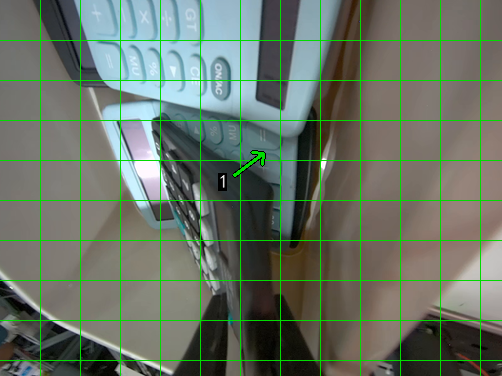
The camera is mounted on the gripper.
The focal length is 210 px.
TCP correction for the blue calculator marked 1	right: 0.7 centimeters and up: 4.4 centimeters
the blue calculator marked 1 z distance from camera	14.1 centimeters
